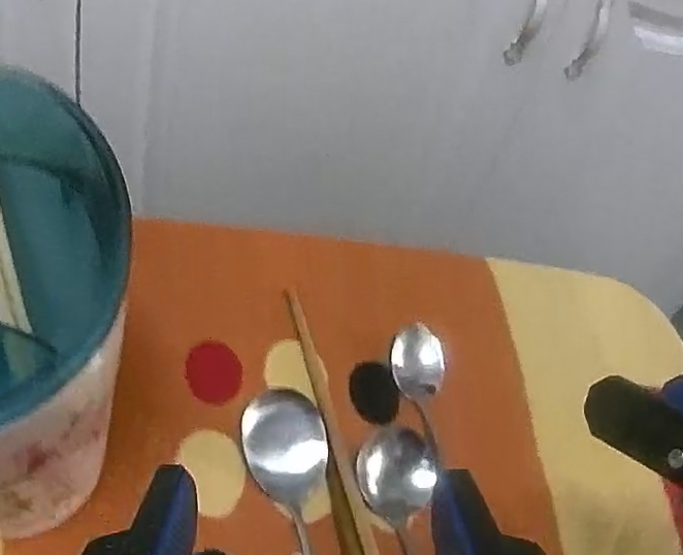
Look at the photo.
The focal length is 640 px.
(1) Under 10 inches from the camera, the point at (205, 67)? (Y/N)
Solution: N
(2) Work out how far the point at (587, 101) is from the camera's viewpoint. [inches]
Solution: 25.0
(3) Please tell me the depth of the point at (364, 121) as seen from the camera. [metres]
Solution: 0.643
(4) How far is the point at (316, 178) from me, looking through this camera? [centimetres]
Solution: 69.4
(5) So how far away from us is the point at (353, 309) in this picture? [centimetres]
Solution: 34.8
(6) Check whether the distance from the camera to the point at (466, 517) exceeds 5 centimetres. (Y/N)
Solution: Y
